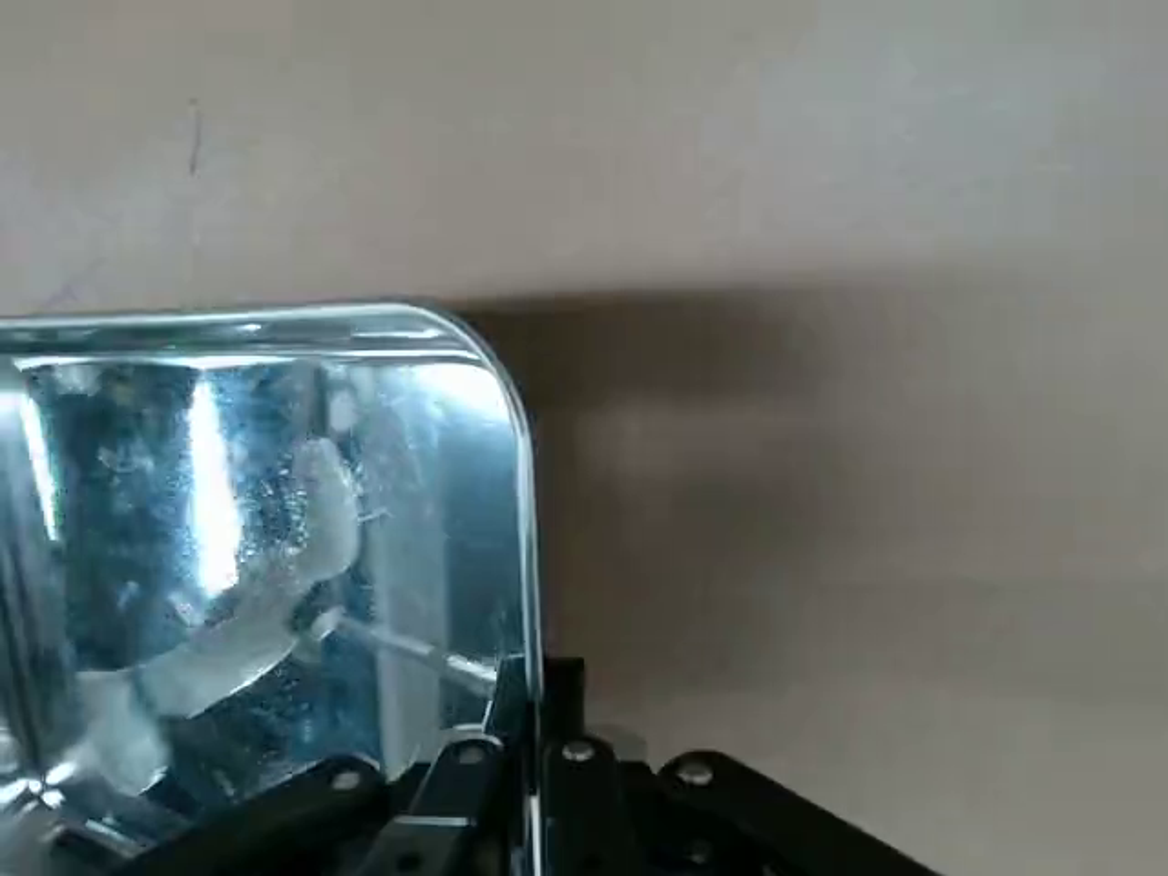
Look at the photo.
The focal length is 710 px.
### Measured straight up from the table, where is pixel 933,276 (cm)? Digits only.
0.0

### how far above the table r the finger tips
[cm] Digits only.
5.0

